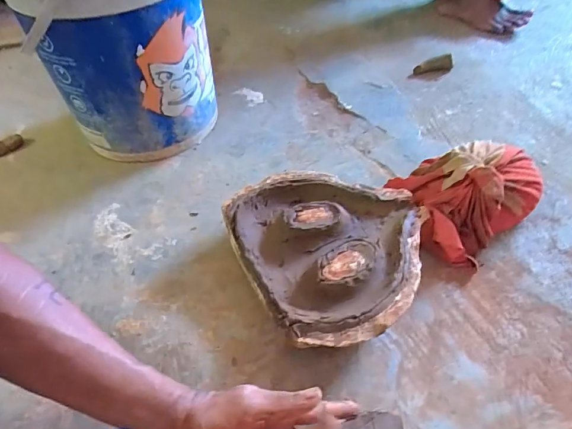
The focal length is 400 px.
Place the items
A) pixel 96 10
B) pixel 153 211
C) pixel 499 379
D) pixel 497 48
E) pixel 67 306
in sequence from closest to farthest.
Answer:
pixel 67 306 < pixel 499 379 < pixel 96 10 < pixel 153 211 < pixel 497 48

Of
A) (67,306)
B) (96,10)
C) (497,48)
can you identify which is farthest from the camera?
(497,48)

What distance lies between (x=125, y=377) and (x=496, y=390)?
1.309 feet

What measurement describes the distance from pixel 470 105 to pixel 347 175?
0.996 ft

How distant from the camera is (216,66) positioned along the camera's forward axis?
2.906 feet

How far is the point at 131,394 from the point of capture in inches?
12.83

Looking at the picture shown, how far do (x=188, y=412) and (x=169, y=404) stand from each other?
0.056ft

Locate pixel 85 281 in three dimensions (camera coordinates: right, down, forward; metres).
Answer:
(-0.288, 0.096, 0.567)

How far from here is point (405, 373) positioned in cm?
46.7

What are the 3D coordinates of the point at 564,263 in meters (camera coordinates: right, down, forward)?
(0.387, 0.068, 0.548)

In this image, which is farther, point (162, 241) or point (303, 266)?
point (162, 241)

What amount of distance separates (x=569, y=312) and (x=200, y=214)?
535 mm

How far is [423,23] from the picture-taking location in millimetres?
986

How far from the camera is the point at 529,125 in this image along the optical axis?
0.732 m

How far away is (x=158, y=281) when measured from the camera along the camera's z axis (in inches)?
22.11

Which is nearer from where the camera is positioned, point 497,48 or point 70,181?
point 70,181

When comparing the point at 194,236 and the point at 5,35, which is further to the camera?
the point at 5,35

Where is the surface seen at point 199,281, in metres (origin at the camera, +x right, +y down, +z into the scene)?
(-0.122, 0.095, 0.555)

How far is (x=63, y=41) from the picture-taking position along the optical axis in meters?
0.554

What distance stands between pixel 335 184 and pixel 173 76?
314 mm

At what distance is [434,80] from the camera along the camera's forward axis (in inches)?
32.90

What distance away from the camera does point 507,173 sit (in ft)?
1.886

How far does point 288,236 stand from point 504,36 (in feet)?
2.508
